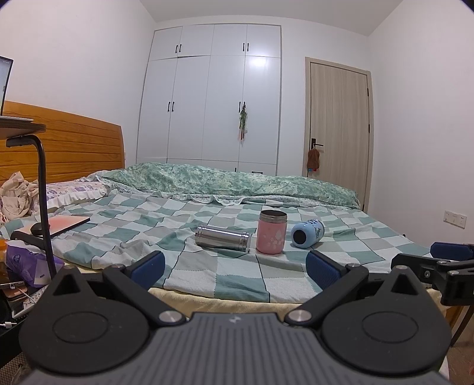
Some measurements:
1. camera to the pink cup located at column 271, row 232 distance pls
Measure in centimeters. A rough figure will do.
approximately 58 cm
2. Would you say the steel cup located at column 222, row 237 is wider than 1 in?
yep
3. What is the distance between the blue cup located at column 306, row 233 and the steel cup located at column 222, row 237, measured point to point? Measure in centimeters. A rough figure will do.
approximately 25 cm
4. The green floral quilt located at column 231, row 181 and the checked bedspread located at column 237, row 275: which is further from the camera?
the green floral quilt
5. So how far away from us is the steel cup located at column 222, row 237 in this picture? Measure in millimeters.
approximately 586 mm
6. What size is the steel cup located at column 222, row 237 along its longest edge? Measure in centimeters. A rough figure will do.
approximately 15 cm
